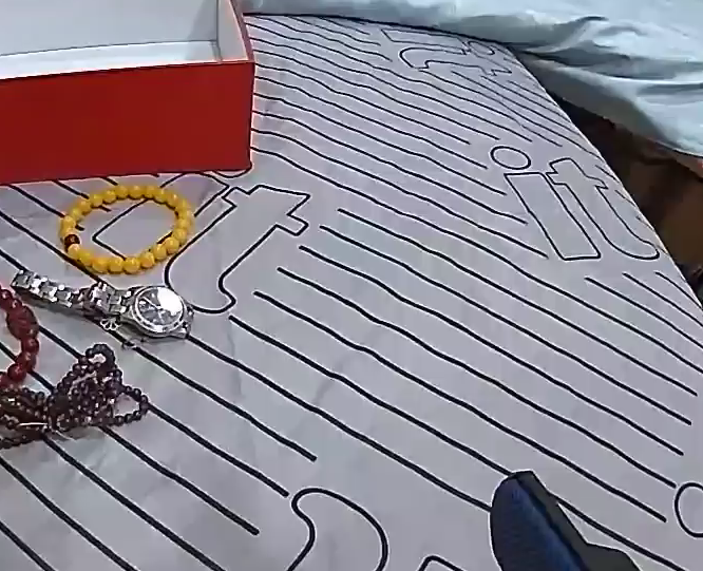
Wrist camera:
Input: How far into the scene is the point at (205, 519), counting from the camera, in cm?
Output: 21.1
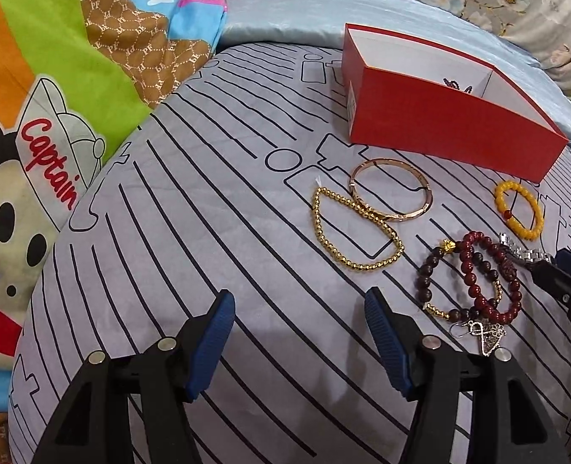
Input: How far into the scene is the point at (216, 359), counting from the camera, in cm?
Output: 8.7
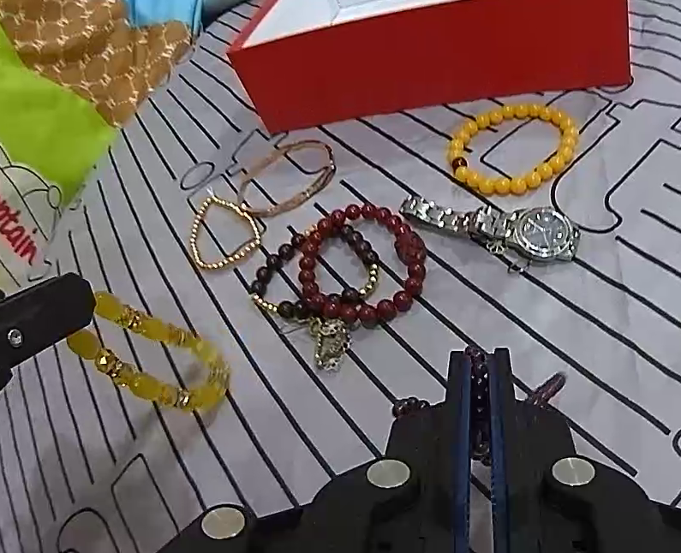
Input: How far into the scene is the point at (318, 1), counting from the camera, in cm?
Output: 39.7
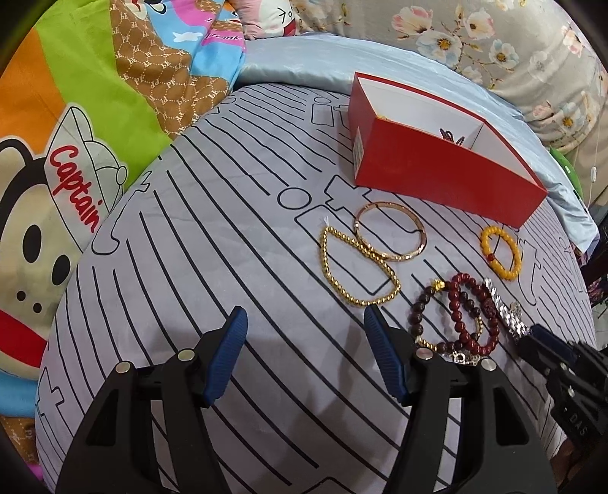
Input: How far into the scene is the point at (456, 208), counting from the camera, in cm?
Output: 19.5
